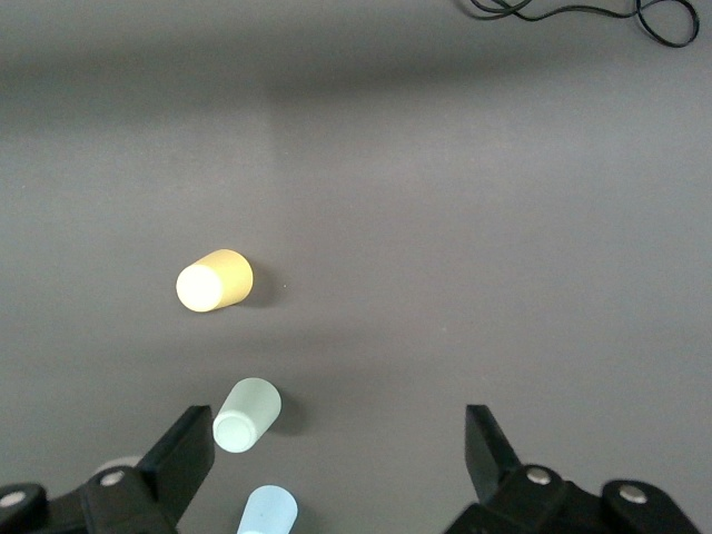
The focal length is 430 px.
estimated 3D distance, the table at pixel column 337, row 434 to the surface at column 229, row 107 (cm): 46.8
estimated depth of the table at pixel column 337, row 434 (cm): 61.1
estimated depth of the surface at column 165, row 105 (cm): 55.9
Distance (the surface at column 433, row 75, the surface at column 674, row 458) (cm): 60.4
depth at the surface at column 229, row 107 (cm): 55.3
